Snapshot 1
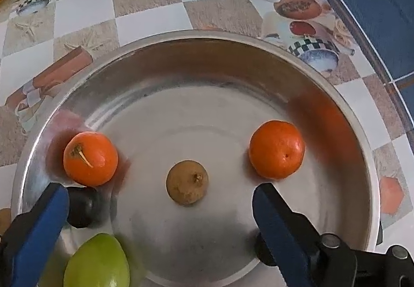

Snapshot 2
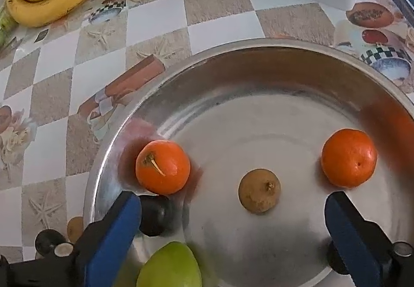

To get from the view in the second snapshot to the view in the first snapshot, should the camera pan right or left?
Right.
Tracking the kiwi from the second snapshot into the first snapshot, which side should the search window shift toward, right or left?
Left.
